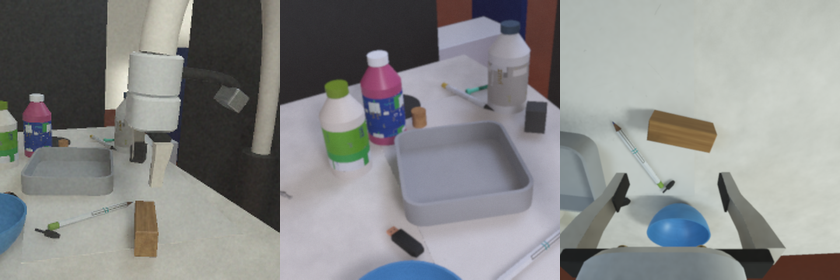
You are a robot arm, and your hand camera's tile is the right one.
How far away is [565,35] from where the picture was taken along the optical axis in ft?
0.453

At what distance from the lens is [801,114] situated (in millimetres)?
217

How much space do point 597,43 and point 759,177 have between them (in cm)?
31.3

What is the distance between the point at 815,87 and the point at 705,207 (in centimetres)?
28.2

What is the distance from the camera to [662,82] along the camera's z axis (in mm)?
175

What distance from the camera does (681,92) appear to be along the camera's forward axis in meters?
0.183

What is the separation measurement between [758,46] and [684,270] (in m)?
0.201

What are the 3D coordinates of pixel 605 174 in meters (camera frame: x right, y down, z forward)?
(-0.179, 0.066, 0.249)

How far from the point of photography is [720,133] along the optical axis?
223 mm

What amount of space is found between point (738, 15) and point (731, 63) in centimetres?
4.3

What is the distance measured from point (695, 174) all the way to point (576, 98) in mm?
218

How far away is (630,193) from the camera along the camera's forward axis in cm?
28.2

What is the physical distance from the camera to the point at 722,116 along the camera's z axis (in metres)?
0.208

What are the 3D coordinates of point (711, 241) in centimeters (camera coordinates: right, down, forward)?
(2.8, 28.5, 41.1)

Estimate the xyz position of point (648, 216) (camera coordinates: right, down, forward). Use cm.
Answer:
(-12.6, 18.3, 33.1)

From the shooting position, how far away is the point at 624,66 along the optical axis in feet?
0.526

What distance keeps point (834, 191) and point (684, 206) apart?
29.2 centimetres

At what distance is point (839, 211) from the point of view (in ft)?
1.162
